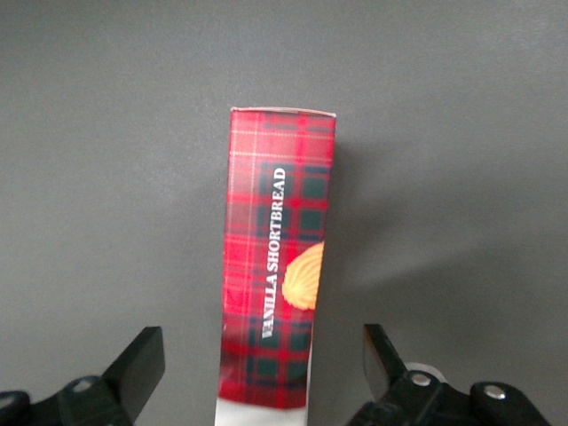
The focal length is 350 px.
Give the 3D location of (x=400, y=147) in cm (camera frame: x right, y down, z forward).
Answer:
(7.4, -4.5, 22.3)

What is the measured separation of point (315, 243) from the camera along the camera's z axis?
0.13 metres

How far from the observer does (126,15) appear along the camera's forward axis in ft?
0.75

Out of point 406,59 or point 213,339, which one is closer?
point 406,59

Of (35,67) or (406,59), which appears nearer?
(406,59)

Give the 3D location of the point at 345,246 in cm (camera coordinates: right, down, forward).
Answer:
(4.0, 1.9, 23.3)

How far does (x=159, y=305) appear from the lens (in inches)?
9.81

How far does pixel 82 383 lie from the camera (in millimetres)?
103

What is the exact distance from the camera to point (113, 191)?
243 millimetres

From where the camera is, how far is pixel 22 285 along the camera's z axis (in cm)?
25.7

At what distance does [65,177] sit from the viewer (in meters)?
0.24

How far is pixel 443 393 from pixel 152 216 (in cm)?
20.7

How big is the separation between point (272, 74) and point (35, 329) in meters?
0.26

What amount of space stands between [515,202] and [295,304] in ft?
0.56

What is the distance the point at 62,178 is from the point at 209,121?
4.56 inches

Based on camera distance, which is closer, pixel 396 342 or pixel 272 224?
pixel 272 224

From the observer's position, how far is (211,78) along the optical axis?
22.8cm

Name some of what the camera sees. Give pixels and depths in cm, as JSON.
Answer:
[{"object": "box", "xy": [277, 266], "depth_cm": 13.5}]
